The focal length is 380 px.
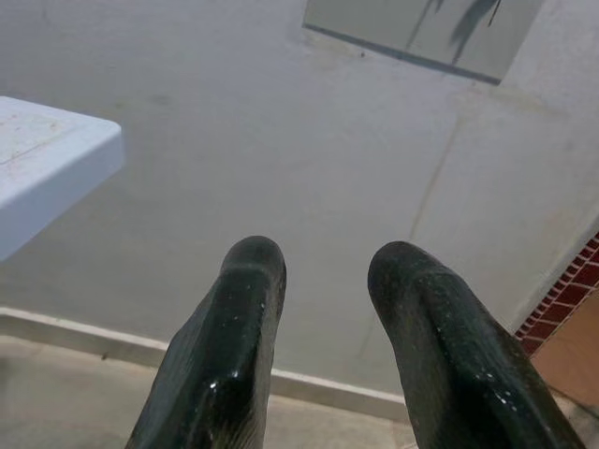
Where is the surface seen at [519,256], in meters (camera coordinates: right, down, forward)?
(0.408, 0.057, 0.713)

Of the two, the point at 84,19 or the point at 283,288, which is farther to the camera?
the point at 84,19

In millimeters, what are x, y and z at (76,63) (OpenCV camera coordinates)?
(-357, -257, 589)

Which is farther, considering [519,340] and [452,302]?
[519,340]

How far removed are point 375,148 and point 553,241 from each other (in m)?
0.377

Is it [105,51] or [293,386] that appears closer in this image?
[105,51]

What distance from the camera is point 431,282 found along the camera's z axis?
75mm

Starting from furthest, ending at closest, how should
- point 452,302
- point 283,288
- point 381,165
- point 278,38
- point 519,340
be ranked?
point 519,340
point 381,165
point 278,38
point 283,288
point 452,302

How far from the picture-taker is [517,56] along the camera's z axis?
519 mm

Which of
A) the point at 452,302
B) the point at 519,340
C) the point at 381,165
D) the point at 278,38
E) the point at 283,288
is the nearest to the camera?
the point at 452,302

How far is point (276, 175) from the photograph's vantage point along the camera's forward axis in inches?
26.21

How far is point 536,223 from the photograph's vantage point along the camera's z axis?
2.195ft

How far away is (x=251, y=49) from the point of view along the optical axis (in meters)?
0.550

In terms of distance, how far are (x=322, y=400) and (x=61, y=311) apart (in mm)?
698

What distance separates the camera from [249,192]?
2.267 feet

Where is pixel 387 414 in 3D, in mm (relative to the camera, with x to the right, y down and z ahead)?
(223, 504, 1016)

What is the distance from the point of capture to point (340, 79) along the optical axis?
562 mm

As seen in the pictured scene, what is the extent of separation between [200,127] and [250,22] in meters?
0.185

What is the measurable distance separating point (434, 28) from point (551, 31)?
152mm

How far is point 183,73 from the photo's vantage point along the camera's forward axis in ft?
1.904

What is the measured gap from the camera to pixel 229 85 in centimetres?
58.4

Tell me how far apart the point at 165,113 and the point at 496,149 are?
0.537 metres

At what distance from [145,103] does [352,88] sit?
334 mm
